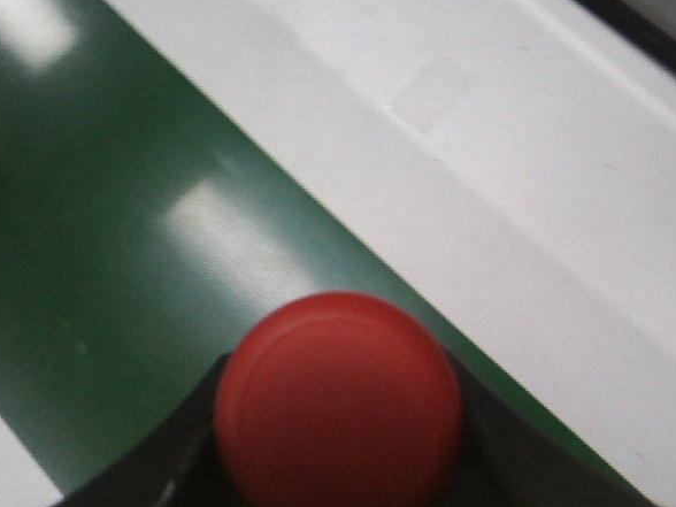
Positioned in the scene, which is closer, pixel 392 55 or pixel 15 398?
pixel 15 398

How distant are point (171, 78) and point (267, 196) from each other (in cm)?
7.1

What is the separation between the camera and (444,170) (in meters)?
0.31

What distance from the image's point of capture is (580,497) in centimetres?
6.5

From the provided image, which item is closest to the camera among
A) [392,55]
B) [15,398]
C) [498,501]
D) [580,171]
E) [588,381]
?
[498,501]

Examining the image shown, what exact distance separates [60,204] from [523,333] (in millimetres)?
225

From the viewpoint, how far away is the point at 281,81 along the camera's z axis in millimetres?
326

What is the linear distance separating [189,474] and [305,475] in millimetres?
16

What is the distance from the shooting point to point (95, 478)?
72 millimetres

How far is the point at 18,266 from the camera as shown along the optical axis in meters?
0.24

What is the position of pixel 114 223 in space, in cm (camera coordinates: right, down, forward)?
(-9.4, -1.3, 23.8)

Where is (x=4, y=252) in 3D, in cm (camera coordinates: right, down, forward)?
(-14.0, -0.1, 23.7)

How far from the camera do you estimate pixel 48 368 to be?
0.740ft

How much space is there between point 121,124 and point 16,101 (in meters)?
0.05

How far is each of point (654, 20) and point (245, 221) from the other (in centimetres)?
25.3

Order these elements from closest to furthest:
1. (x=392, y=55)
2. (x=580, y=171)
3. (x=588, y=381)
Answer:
(x=588, y=381), (x=580, y=171), (x=392, y=55)

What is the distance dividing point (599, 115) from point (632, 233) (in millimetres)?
68

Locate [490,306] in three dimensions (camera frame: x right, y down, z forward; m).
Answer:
(0.078, 0.027, 0.292)

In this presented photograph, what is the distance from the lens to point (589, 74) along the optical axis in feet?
1.05

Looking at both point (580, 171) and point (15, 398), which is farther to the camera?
point (580, 171)

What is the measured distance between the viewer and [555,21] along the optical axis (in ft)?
1.08

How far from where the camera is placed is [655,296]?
0.29m

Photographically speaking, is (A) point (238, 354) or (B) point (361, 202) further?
(B) point (361, 202)
